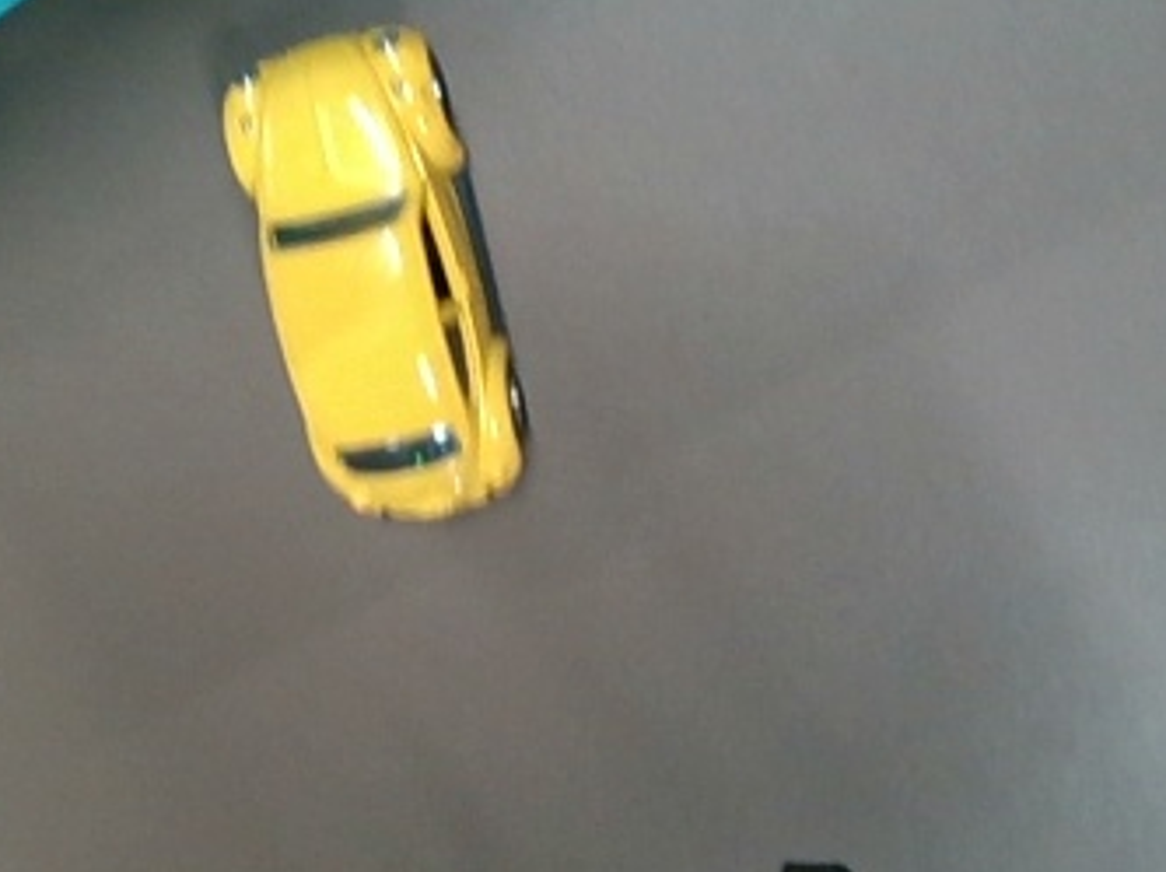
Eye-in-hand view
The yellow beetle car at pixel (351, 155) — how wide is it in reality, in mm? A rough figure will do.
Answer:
Approximately 50 millimetres
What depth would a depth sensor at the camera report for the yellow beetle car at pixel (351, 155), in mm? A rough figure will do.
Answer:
Approximately 278 millimetres
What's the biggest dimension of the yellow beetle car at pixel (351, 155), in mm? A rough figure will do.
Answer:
Approximately 106 millimetres
